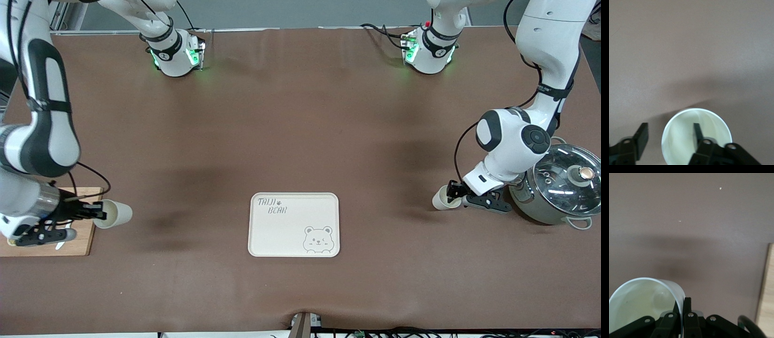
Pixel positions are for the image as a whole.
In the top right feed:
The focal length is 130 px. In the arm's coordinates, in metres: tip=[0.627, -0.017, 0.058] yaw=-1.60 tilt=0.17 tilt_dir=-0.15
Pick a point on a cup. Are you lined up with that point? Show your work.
Cup: pixel (682, 137)
Going straight down, the gripper lands at: (671, 128)
Error right in the image ≈ 0.017 m
Error up in the image ≈ -0.020 m
Image right, in the arm's axes = (cos(yaw), sin(yaw)) = (cos(-1.60), sin(-1.60)) = (-0.029, -1.000)
Image up, in the arm's axes = (-sin(yaw), cos(yaw)) = (1.000, -0.029)
Move = error right * image right + error up * image up = 0.017 * (-0.029, -1.000) + (-0.020) * (1.000, -0.029) = (-0.020, -0.016) m
Goal = tip + move = (0.627, -0.017) + (-0.020, -0.016) = (0.607, -0.033) m
Length of the move = sqrt((-0.020)^2 + (-0.016)^2) = 0.026 m
Lined up (within 0.02 m)? 0.026 >= 0.02, so no
